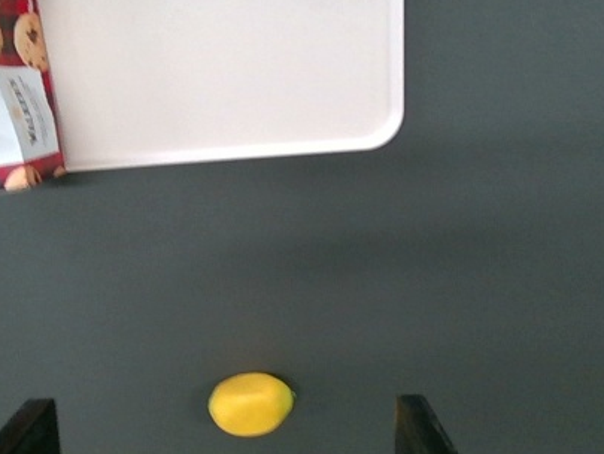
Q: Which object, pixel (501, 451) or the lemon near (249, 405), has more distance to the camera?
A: pixel (501, 451)
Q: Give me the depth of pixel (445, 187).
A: approximately 56.0 centimetres
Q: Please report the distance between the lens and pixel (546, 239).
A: approximately 58.7 centimetres
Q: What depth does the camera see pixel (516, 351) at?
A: approximately 62.5 centimetres
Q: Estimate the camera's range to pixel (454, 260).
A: approximately 58.5 centimetres
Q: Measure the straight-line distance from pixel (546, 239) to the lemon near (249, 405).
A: approximately 33.6 centimetres
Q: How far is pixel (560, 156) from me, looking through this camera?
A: approximately 56.1 centimetres
